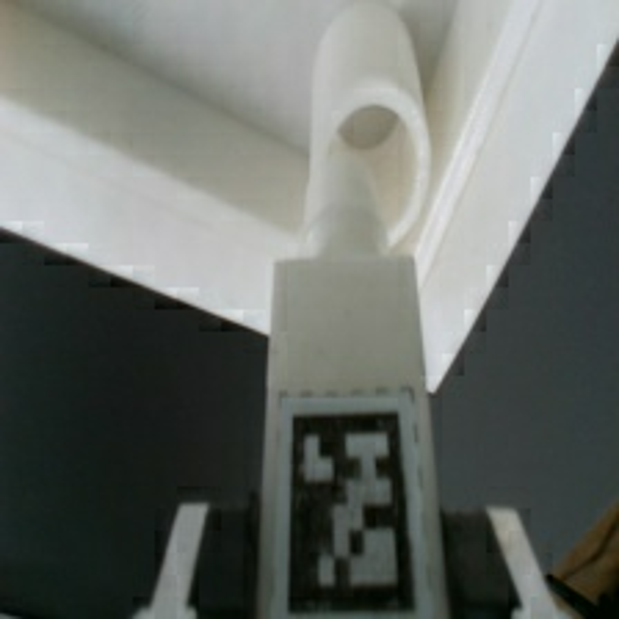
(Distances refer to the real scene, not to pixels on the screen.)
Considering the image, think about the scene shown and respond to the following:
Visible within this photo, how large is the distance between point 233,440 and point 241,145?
0.341ft

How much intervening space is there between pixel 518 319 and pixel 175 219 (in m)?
0.138

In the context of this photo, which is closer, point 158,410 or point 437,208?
point 437,208

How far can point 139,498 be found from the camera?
234mm

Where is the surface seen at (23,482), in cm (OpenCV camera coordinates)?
(-15.2, 5.2, 22.9)

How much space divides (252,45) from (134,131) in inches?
1.43

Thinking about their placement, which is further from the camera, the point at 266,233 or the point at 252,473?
the point at 252,473

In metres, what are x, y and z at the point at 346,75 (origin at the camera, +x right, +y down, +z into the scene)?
(0.008, -0.032, 0.110)

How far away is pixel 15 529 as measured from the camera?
24.9 centimetres

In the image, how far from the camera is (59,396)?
200mm

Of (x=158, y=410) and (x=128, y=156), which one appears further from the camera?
(x=158, y=410)

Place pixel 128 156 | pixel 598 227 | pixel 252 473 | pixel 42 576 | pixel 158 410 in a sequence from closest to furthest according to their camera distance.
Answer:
pixel 128 156, pixel 598 227, pixel 158 410, pixel 252 473, pixel 42 576

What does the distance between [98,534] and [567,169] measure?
0.831ft

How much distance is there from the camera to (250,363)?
190 millimetres

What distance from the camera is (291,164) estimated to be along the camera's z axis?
0.138 metres

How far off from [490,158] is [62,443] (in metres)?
0.205

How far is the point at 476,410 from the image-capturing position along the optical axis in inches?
8.09

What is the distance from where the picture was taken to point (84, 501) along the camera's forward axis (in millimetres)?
235

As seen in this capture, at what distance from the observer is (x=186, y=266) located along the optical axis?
0.424 ft

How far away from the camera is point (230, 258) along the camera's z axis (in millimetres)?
128

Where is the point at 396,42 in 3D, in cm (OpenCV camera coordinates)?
(2.2, -3.9, 11.6)

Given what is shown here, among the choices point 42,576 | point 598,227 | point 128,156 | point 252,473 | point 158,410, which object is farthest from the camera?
point 42,576

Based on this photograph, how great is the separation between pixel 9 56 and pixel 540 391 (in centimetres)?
21.0
